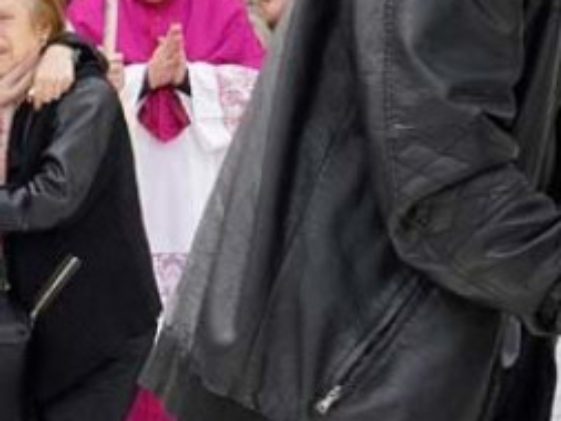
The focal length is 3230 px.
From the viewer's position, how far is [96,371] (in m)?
7.54

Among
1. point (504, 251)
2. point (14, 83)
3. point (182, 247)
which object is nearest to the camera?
point (504, 251)

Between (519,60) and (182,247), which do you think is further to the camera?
(182,247)

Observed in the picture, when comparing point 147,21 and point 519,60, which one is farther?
point 147,21

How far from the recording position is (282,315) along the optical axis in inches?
143

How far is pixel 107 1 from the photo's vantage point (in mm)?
9114

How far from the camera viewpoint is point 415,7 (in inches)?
139

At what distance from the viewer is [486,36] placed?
354 cm

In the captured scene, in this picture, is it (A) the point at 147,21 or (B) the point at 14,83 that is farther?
(A) the point at 147,21

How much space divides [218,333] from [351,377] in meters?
0.17

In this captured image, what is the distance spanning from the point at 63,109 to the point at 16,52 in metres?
0.19

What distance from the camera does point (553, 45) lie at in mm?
3701

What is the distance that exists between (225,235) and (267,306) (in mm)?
114

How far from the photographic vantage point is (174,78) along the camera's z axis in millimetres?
10394

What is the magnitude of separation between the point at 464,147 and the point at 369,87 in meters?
0.13

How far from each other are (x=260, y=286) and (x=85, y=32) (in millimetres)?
6846

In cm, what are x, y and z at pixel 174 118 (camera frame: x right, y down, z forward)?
(-35, -30, 1052)

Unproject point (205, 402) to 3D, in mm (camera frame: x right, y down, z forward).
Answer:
(-87, 221, 3726)

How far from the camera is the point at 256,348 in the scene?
12.0 feet

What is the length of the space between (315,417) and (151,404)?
6.57 m

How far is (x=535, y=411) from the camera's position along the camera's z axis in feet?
13.5

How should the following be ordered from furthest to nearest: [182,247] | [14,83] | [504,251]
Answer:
[182,247]
[14,83]
[504,251]

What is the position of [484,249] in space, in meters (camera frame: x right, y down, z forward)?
(0.22, 0.04, 3.51)
